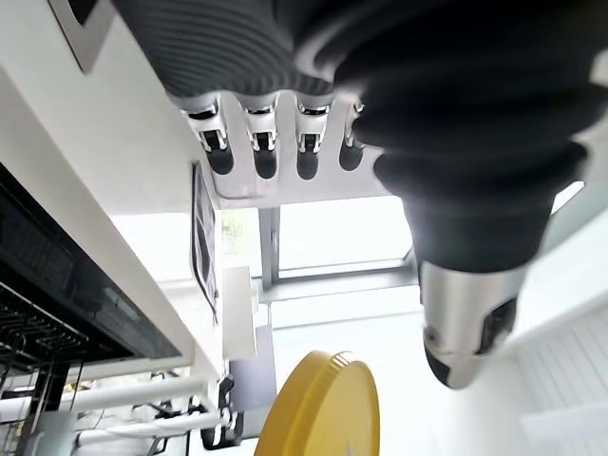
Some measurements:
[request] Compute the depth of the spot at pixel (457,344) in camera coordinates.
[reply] Around 77 mm.
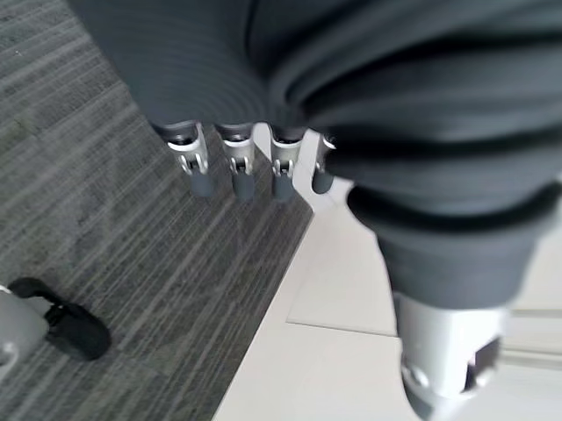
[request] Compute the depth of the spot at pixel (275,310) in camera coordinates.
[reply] Around 724 mm.
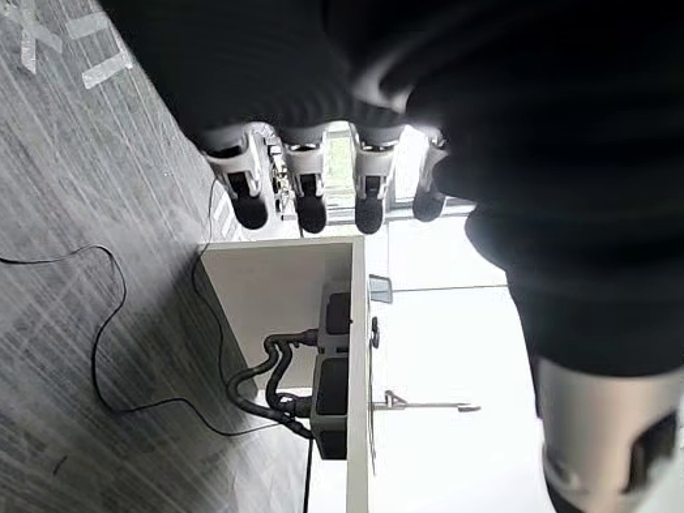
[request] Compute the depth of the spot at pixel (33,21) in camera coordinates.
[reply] Around 1023 mm.
